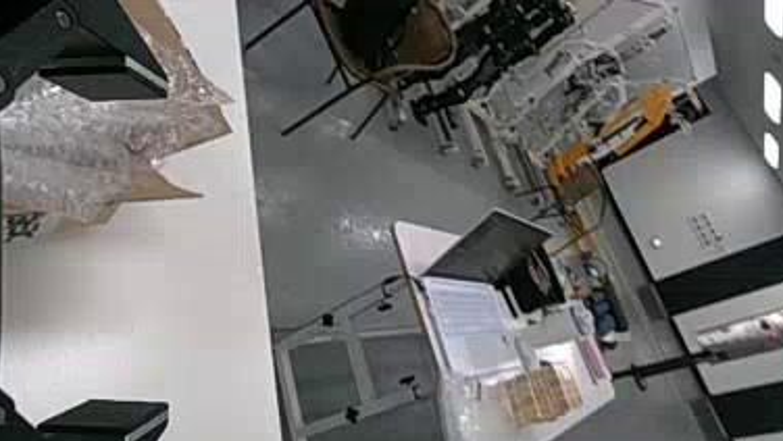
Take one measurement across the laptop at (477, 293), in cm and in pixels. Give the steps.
True size ≈ 36.3 cm
Edges: (459, 373), (496, 211)
Size in pixels = sqrt((496 - 459)^2 + (373 - 211)^2) = 166 px
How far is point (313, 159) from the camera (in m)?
2.260
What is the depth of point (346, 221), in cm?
225.1
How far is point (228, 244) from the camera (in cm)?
54.5
